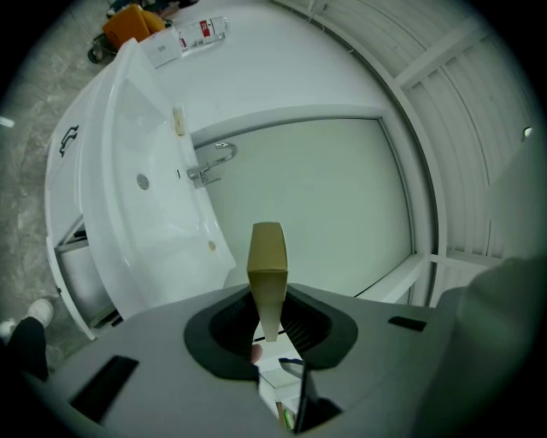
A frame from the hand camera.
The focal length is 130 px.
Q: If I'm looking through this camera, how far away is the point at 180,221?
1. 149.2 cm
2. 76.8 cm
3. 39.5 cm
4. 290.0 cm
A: 3
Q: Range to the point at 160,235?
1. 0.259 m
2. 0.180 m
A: 1
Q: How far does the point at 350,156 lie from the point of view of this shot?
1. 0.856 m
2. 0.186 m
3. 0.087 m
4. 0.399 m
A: 1
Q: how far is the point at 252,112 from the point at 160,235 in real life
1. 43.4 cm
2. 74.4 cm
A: 2
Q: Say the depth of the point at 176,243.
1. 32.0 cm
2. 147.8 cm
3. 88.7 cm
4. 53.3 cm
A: 1
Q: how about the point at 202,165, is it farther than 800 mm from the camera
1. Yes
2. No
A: 2
